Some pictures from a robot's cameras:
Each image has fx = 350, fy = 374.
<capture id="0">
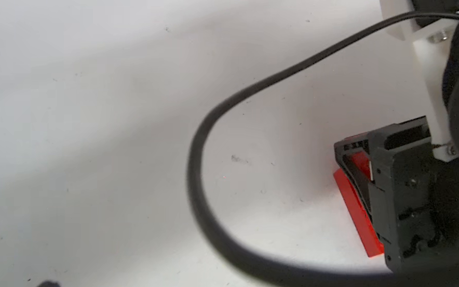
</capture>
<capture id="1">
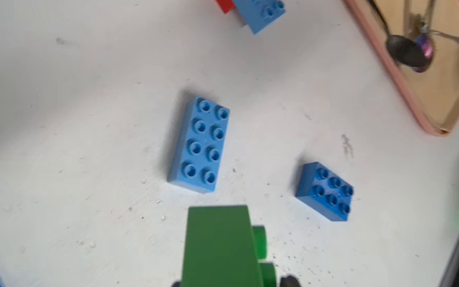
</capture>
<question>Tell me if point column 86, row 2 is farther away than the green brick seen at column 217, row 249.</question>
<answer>Yes</answer>
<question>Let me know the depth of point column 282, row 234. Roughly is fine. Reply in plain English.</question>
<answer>From the lens, point column 282, row 234 is about 31 cm away.</answer>
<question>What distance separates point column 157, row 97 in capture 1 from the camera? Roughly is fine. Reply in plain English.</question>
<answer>The camera sees point column 157, row 97 in capture 1 at a depth of 28 cm.</answer>
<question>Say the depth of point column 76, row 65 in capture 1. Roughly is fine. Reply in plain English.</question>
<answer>Point column 76, row 65 in capture 1 appears at a camera distance of 25 cm.</answer>
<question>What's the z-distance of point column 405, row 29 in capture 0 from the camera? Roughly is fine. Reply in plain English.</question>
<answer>Point column 405, row 29 in capture 0 sits 17 cm from the camera.</answer>
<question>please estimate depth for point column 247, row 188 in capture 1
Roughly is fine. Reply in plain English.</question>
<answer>The range from the camera to point column 247, row 188 in capture 1 is 30 cm.</answer>
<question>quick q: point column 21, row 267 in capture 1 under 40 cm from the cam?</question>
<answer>Yes</answer>
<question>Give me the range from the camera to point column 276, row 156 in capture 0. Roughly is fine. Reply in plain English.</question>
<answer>Relative to the camera, point column 276, row 156 in capture 0 sits at a depth of 30 cm.</answer>
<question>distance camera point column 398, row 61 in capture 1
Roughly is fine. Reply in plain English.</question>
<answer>The range from the camera to point column 398, row 61 in capture 1 is 43 cm.</answer>
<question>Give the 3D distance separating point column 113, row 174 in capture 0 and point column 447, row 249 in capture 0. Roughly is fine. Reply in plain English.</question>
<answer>Taking depth into account, point column 113, row 174 in capture 0 and point column 447, row 249 in capture 0 are 22 cm apart.</answer>
